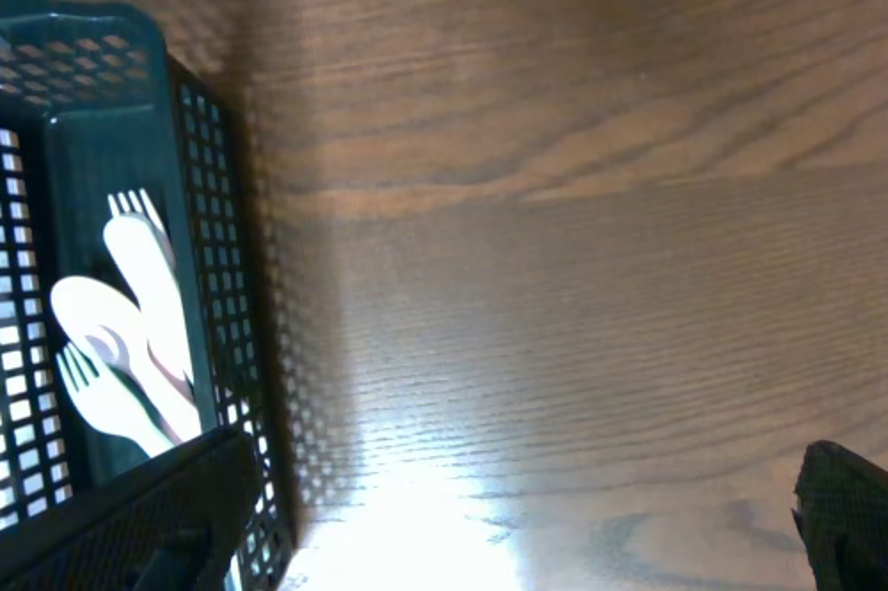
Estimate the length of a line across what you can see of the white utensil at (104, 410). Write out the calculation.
True span ~ 2.6 cm
Endpoints: (91, 424), (127, 388)
Apparent span = sqrt((127 - 91)**2 + (424 - 388)**2) = 51 px
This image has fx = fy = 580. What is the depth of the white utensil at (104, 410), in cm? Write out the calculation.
Depth = focal length * true span / apparent span = 580 * 2.6 / 51 = 29.6 cm
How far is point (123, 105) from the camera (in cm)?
30.3
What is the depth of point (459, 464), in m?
0.319
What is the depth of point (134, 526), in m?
0.069
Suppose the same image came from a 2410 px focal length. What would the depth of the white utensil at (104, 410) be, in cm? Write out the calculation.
Depth = focal length * true span / apparent span = 2410 * 2.6 / 51 = 122.9 cm
